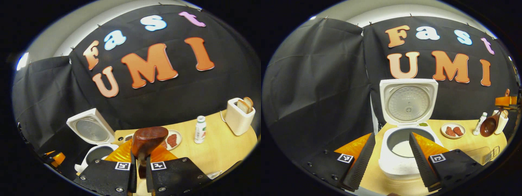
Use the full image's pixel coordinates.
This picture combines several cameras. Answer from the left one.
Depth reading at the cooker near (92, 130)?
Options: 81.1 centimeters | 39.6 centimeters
39.6 centimeters
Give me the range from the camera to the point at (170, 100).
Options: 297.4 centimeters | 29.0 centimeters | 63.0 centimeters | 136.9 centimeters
63.0 centimeters
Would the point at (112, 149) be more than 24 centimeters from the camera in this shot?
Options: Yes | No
Yes
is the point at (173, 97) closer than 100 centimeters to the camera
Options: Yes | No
Yes
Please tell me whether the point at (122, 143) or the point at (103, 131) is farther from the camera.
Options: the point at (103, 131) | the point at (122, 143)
the point at (122, 143)
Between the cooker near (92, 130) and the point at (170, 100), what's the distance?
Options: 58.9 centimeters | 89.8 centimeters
58.9 centimeters
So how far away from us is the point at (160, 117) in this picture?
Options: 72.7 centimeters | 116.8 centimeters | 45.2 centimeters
72.7 centimeters
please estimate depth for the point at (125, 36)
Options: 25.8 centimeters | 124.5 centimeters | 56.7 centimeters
56.7 centimeters
